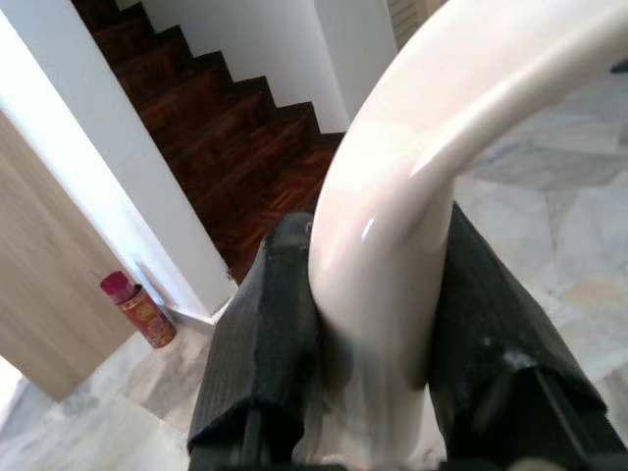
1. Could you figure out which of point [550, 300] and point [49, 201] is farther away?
That's point [49, 201].
